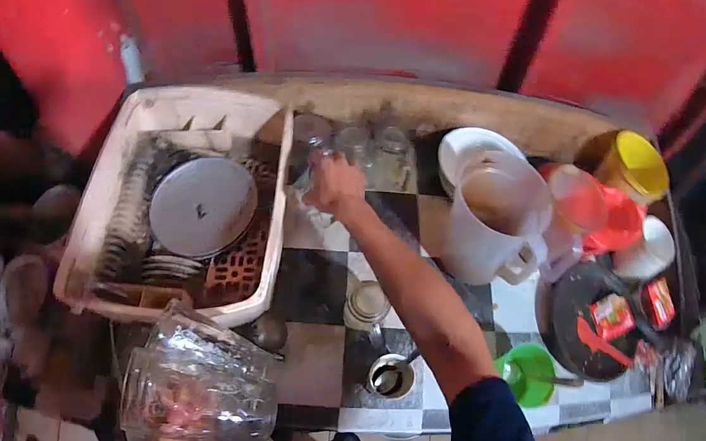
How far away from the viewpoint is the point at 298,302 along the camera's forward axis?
65.7 centimetres

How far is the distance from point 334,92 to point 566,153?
1.834ft

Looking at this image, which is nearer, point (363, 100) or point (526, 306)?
point (526, 306)

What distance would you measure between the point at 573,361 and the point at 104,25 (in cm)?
106.5

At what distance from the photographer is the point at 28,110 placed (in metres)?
0.67

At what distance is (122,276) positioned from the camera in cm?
60.0

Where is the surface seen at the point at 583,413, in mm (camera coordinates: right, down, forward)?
(463, 345, 591)

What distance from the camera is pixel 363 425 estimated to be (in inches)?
22.54

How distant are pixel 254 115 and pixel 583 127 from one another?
2.376ft

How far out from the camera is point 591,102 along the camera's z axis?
31.88 inches

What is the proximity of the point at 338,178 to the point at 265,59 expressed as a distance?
452 mm

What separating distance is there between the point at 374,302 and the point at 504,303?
25.6cm

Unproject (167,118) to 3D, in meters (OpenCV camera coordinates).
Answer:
(-0.377, -0.224, 0.734)

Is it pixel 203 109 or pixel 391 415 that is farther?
pixel 203 109

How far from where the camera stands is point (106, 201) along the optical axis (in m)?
0.59

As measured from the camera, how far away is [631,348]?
2.021ft

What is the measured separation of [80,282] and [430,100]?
723 millimetres

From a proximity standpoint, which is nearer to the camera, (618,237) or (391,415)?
(391,415)

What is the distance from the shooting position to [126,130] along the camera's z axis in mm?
650

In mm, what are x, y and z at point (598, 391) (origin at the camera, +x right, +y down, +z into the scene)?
(492, 303, 595)

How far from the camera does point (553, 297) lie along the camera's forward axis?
66.9 cm
